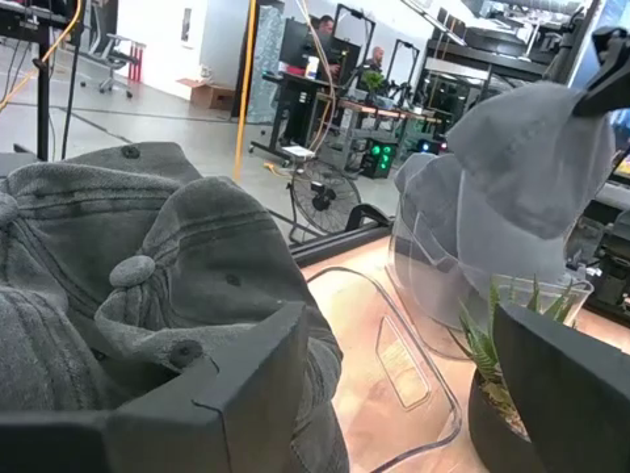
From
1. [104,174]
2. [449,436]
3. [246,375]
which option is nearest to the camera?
[246,375]

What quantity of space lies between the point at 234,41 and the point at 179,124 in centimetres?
165.6

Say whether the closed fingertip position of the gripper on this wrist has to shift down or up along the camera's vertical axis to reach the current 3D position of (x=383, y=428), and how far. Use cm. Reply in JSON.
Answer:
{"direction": "down", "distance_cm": 12.9}

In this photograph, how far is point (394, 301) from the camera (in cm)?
52.2

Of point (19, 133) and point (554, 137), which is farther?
point (19, 133)

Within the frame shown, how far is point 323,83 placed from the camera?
466.2cm

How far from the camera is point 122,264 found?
0.169 meters

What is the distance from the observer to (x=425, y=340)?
1.487ft

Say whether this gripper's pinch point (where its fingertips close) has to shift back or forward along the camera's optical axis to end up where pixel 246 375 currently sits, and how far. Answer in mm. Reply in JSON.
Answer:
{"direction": "back", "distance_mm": 39}

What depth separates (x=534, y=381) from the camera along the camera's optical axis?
80 mm

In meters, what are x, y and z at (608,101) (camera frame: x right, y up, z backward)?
(0.276, 0.127, -0.373)

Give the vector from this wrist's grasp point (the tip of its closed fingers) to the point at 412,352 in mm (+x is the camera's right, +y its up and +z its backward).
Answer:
(80, -99, -321)

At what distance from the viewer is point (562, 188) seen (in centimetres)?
40.5

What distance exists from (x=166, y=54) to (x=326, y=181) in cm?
418.2

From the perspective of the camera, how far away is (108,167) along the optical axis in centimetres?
20.8

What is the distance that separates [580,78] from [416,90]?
4645 mm

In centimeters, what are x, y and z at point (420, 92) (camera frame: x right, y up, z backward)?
(134.5, 181.9, -529.4)

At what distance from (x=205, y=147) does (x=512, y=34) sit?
3.907 m

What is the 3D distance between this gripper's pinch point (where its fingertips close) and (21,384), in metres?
0.099

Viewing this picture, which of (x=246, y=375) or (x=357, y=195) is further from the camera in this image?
(x=357, y=195)

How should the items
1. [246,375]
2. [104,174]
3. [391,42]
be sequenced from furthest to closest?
[391,42] > [104,174] > [246,375]

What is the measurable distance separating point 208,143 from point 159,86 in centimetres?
213.5

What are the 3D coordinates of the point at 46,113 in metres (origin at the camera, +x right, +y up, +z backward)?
(-1.642, 0.755, -2.781)

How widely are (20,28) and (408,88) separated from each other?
13.272ft

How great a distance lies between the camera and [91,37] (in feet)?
18.722

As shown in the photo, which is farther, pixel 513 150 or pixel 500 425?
pixel 513 150

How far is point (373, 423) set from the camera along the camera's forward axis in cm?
32.5
